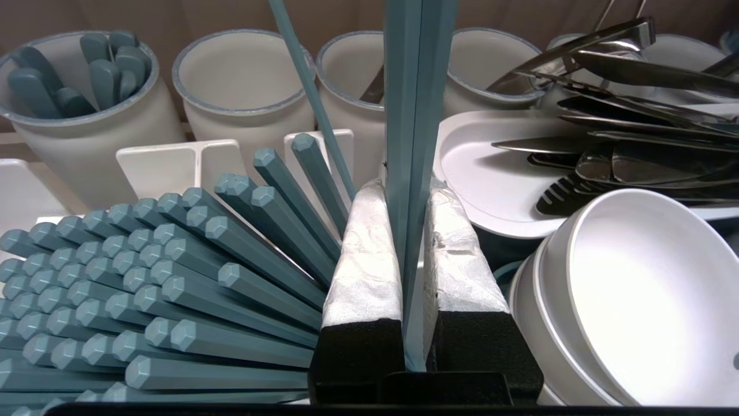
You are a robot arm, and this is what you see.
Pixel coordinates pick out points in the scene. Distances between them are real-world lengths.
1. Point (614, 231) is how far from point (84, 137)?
The estimated distance from point (614, 231) to point (84, 137) is 33.3 cm.
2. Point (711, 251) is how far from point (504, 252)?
The estimated distance from point (711, 251) to point (504, 252) is 10.9 cm.
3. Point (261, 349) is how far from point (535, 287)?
The estimated distance from point (261, 349) to point (535, 287) is 13.5 cm.
